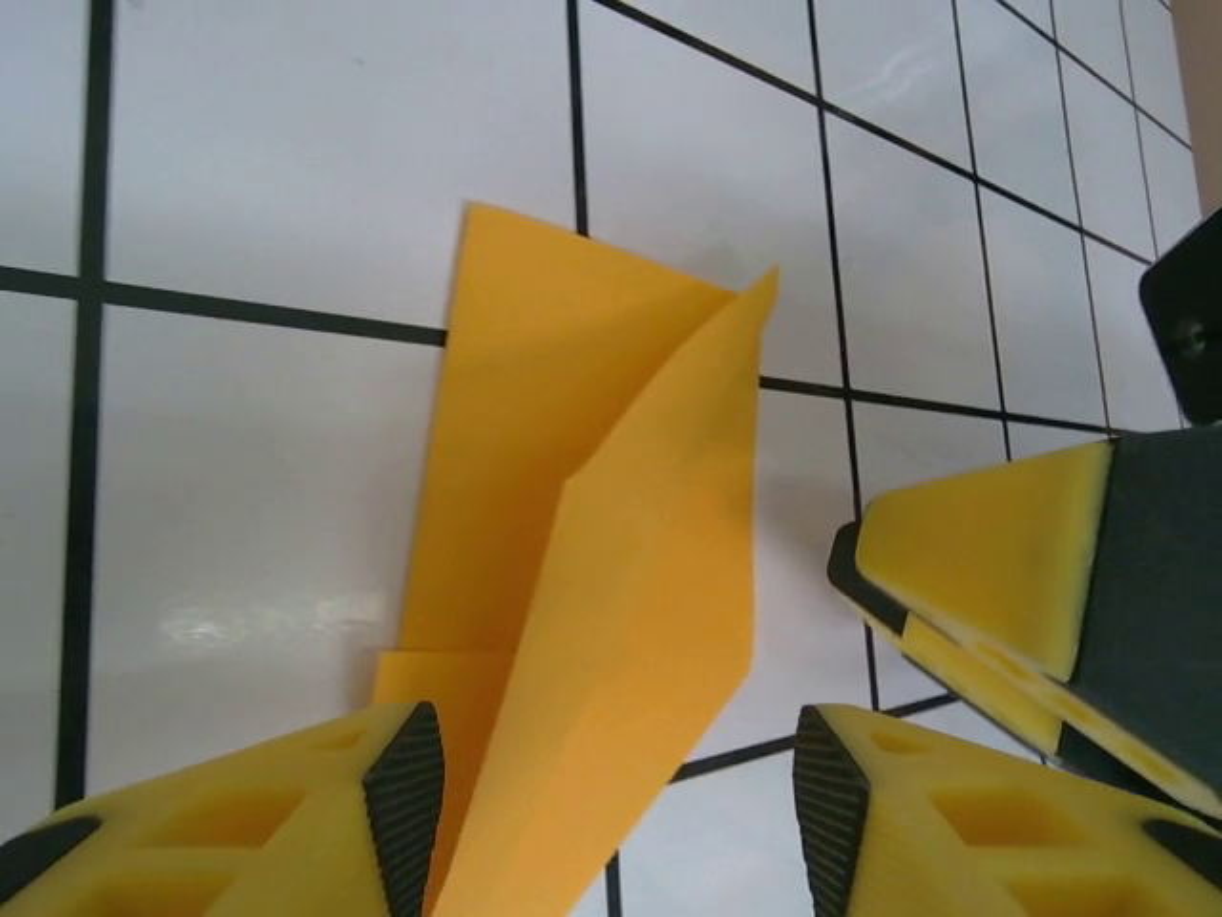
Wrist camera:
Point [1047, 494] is 94 millimeters above the work surface.
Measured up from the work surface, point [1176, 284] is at 88 millimeters.
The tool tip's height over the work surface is 67 millimeters.
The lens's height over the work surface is 146 millimeters.
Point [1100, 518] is 99 millimeters above the work surface.
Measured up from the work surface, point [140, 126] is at 0 millimeters.
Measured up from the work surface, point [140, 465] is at 0 millimeters.
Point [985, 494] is 84 millimeters above the work surface.
